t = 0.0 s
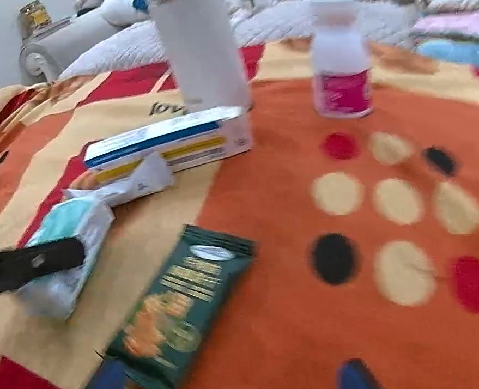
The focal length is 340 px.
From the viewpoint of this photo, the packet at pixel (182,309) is 0.160 metres away.
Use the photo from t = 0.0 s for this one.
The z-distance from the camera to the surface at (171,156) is 0.251 metres.
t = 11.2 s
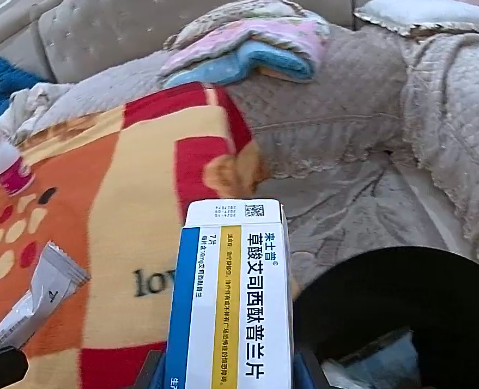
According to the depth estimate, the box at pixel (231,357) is 0.099 metres from the camera.
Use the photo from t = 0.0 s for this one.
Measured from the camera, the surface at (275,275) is 0.177 metres away.
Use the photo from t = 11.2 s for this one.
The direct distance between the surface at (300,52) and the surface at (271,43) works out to 0.080 metres.
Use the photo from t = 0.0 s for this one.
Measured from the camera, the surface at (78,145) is 0.360 metres away.
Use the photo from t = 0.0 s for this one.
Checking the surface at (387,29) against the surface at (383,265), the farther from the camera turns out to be the surface at (387,29).
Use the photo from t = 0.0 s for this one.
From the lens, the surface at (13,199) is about 0.320 metres away.
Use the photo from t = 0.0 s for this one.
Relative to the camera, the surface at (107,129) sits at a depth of 0.368 metres.
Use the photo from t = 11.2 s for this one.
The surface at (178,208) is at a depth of 0.277 metres.
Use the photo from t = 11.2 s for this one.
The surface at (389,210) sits 0.922 metres from the camera.
